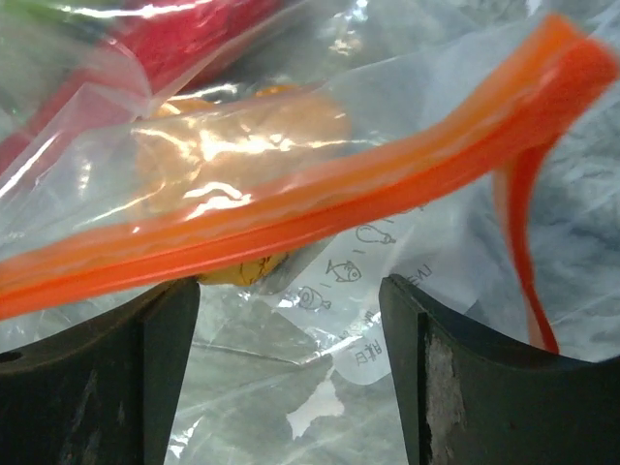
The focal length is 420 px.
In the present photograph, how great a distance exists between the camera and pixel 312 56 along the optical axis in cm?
13.1

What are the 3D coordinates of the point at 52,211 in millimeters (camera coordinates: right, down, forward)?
(-107, -9, 172)

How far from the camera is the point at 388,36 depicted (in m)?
0.124

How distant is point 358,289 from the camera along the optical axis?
15.6 cm

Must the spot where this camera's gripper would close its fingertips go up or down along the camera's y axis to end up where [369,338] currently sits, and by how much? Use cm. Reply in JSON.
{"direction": "down", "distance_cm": 2.3}

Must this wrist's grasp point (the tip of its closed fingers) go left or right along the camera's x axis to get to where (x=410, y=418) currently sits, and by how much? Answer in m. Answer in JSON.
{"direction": "right", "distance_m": 0.033}

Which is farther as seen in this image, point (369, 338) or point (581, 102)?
point (369, 338)

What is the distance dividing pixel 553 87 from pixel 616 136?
0.076 feet

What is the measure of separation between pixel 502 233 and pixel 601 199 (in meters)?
0.029

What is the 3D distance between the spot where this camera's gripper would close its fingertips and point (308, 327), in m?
0.028

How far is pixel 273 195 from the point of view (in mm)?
142

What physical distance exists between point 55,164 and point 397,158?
0.438 ft

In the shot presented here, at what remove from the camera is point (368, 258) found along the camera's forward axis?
151 mm

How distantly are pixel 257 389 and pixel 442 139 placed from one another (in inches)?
5.13

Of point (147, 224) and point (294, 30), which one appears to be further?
point (147, 224)

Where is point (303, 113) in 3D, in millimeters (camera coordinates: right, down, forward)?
(-2, -38, 136)

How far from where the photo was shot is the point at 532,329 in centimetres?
14.6

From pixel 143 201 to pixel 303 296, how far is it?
71 millimetres

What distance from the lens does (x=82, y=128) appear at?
15.8 centimetres

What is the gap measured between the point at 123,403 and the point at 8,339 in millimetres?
166

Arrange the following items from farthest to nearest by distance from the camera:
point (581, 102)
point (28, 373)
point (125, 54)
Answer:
1. point (125, 54)
2. point (581, 102)
3. point (28, 373)

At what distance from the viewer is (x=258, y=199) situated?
0.471ft

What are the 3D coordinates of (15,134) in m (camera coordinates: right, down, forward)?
(-0.119, -0.040, 0.167)

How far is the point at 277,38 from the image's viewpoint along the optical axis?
13.1 cm

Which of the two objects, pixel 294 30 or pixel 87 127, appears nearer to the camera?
pixel 294 30

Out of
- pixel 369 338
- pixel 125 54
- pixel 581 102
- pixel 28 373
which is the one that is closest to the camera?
pixel 28 373

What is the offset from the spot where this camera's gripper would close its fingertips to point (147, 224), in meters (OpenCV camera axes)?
(-0.052, -0.021, 0.004)
